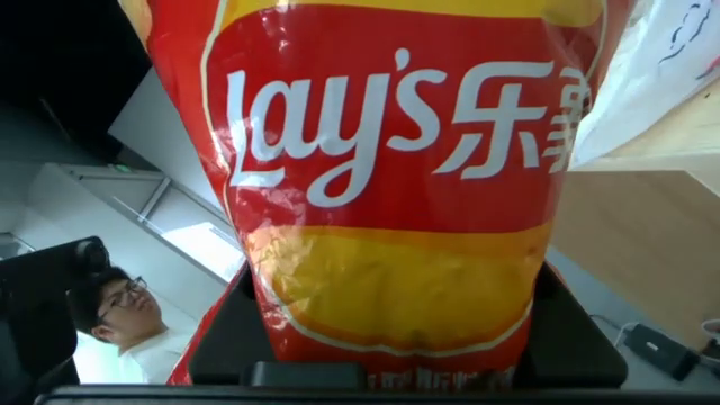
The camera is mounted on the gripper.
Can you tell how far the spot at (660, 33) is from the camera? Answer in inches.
Roughly 10.3 in from the viewpoint.
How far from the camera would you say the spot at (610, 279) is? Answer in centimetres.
Somewhere near 105.1 cm.
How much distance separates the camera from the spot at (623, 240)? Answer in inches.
Around 40.9 in.
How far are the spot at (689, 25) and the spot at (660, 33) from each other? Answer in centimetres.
Close to 1.6 cm.
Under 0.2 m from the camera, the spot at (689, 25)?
Nope
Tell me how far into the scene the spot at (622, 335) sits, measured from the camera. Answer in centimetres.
It's roughly 134.0 cm from the lens.
